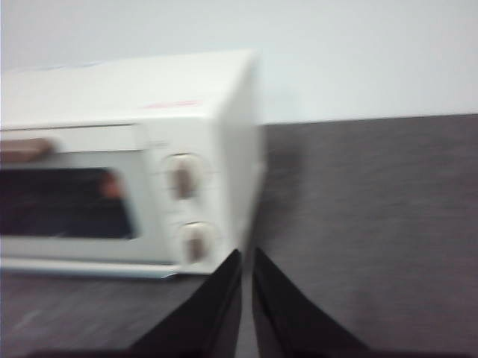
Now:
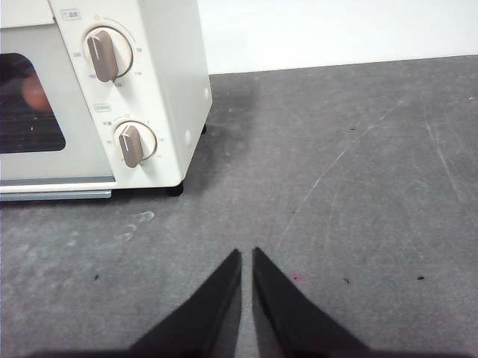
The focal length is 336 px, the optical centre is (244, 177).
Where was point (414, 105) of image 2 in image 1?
[462, 177]
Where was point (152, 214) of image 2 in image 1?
hidden
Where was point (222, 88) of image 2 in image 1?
[270, 143]
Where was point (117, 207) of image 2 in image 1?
[177, 285]
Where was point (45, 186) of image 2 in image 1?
[118, 263]
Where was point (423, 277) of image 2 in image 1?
out of view
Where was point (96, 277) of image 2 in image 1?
out of view
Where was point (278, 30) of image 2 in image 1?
[325, 86]
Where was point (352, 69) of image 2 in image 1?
[398, 125]
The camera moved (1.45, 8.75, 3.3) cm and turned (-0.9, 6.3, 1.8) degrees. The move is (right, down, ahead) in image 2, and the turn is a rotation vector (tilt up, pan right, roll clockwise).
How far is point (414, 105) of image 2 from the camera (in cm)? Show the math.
Match in image 1: (462, 177)
Lens distortion: small
With the camera's turn undone = (462, 177) rotated by (0.9, -6.3, -1.8) degrees = (413, 166)
Shift in y = 166 - 105 = 61 px
Pixels from centre = 166 - 177 = -11 px
Depth = (focal length * move down - pixels from centre * move ahead) / shift = (336 * 8.75 - (-11) * 3.3) / 61 = (2940 - (-36.3)) / 61 = 2976.3 / 61 = 48.8 cm
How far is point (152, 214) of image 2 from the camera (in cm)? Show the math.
Match in image 1: hidden, so can't triangulate
Estimated depth ≈ 33.0 cm
